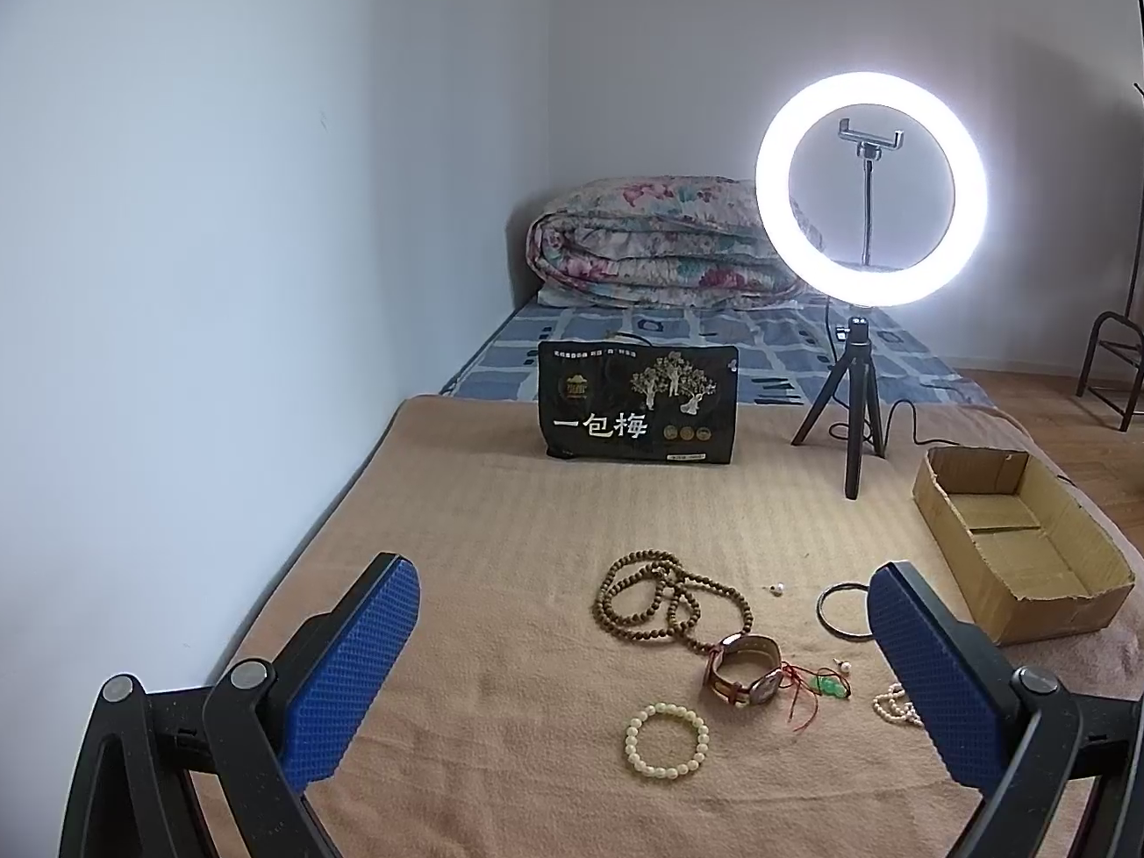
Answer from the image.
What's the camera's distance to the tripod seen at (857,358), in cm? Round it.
59
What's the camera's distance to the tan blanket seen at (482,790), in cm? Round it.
28
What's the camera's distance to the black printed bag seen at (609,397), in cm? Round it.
64
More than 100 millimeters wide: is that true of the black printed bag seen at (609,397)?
yes
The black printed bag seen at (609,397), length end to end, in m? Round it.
0.24
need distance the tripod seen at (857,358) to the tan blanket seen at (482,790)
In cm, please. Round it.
57
